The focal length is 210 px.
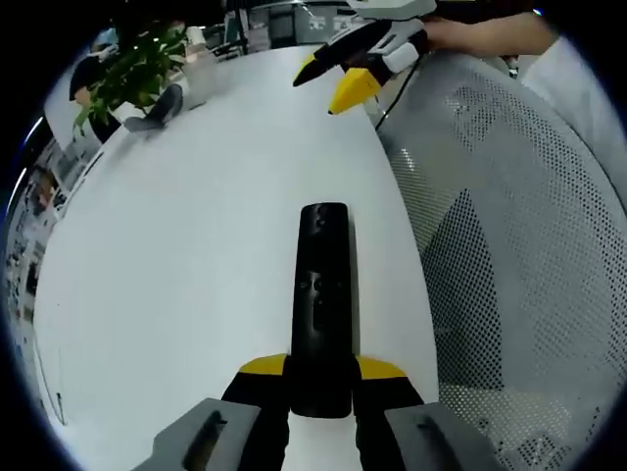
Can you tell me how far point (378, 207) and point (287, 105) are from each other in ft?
0.846

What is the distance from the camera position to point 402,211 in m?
0.175

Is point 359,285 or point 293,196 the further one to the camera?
point 293,196

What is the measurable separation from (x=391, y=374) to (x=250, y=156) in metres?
0.248

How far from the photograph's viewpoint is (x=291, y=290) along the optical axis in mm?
145

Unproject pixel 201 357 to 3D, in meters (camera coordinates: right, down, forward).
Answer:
(-0.092, 0.078, 0.121)

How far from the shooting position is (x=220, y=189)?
0.634 feet

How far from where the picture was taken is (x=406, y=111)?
19.4cm

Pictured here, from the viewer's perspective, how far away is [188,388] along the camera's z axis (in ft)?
0.358

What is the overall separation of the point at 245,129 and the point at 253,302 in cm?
25.3

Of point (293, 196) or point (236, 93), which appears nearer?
point (293, 196)

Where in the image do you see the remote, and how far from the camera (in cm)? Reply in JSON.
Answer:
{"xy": [320, 309], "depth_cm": 11.5}

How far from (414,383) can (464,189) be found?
16.3cm

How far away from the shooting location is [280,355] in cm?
9.8

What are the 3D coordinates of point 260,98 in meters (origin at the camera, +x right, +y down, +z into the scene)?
(-0.126, -0.304, 0.309)

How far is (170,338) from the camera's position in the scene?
0.413 ft

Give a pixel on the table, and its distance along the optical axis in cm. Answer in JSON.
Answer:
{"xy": [196, 245], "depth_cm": 16.4}

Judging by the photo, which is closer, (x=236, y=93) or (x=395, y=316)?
(x=395, y=316)

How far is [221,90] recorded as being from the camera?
0.376 meters
